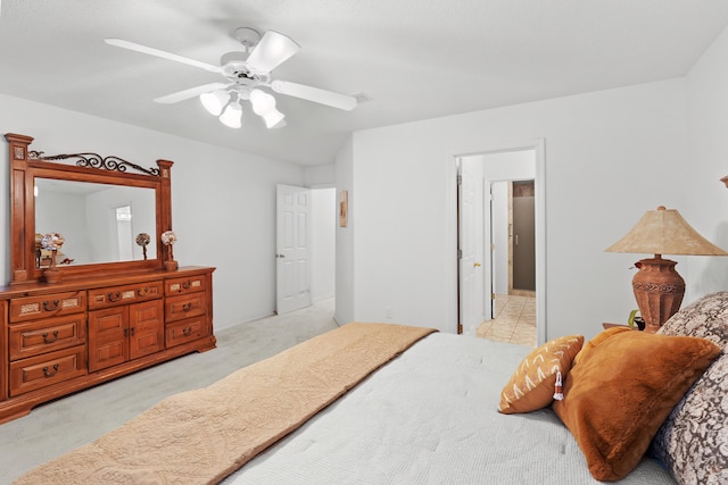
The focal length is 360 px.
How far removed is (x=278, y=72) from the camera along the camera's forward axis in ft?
7.95

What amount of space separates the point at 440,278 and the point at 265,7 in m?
2.64

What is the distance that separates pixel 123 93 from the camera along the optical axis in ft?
9.30

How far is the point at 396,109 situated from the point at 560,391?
106 inches

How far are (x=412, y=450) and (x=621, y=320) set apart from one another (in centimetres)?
266

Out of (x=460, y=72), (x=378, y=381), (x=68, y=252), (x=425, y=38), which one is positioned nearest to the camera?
(x=378, y=381)

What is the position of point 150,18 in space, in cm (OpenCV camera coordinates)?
(-109, -114, 184)

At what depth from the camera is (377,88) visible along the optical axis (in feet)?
9.05

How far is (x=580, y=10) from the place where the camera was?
5.94ft

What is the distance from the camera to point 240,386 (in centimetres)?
144

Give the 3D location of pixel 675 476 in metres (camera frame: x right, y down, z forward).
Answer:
(0.77, 0.58, 0.90)

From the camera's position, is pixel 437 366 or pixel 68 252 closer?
pixel 437 366

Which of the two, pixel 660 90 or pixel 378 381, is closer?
pixel 378 381

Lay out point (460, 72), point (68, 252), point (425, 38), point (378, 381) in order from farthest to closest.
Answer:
point (68, 252) > point (460, 72) > point (425, 38) > point (378, 381)

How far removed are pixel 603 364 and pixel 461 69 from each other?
2.08m

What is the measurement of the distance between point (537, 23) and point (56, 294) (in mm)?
3677

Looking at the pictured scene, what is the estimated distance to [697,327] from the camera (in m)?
1.15

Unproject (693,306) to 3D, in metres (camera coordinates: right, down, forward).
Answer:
(1.24, 0.24, 1.35)

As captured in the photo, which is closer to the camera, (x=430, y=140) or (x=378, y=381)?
(x=378, y=381)

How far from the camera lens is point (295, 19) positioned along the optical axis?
6.04 feet

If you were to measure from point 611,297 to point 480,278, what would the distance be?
74.1 inches

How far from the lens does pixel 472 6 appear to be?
1.76 m

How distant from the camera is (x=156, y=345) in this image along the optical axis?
3.35 m
